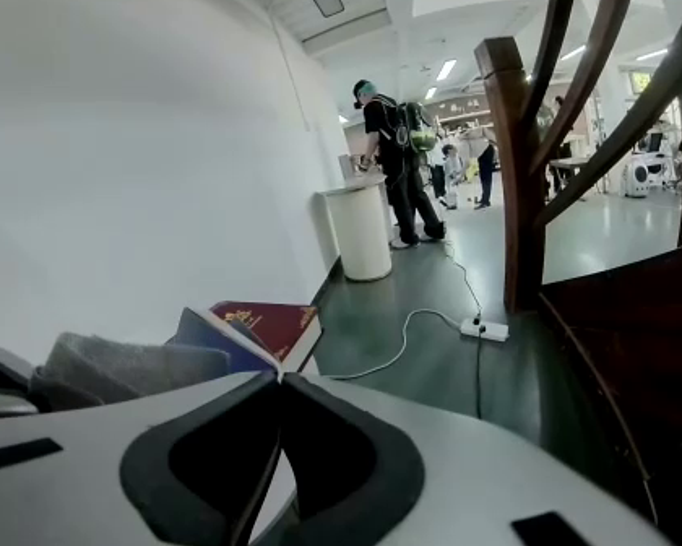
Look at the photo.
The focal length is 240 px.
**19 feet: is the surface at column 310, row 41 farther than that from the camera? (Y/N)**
N

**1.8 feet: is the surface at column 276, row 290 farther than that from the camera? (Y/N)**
Y

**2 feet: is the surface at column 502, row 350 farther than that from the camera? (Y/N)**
Y

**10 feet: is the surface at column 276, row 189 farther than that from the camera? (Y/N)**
N

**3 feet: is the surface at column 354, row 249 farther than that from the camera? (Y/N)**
Y

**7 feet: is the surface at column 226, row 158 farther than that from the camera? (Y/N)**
N

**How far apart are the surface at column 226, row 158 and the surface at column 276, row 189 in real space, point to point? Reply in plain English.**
Straight-line distance, the surface at column 226, row 158 to the surface at column 276, row 189: 1.4 feet.

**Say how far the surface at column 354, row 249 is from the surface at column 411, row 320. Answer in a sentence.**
In the real scene, the surface at column 354, row 249 and the surface at column 411, row 320 are separated by 2.3 feet, point to point.

